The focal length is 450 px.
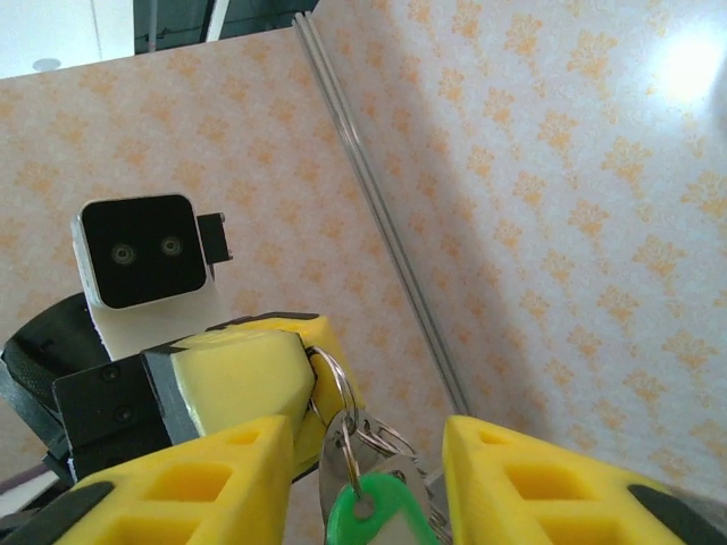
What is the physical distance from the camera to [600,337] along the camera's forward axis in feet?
2.085

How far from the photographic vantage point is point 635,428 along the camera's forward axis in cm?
64.8

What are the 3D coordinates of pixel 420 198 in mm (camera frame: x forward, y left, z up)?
(843, -100, 134)

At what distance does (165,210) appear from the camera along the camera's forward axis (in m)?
0.181

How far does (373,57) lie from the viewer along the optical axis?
789mm

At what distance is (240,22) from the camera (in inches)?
126.71

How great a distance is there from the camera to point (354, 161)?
0.917 metres

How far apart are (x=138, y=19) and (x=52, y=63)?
1.737 feet

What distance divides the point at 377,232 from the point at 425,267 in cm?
12.5

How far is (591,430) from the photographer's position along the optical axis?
0.723 m

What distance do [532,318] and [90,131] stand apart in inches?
30.80

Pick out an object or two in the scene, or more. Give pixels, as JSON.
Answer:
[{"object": "keys", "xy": [366, 513]}, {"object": "keyring", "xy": [344, 384]}]

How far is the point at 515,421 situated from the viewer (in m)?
0.881

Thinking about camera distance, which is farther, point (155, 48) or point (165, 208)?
point (155, 48)

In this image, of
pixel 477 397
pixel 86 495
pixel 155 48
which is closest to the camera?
pixel 86 495

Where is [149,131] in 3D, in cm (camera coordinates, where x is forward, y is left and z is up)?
(75.2, 37.3, 23.5)

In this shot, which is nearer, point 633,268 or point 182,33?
point 633,268

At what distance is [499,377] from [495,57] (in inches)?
22.61
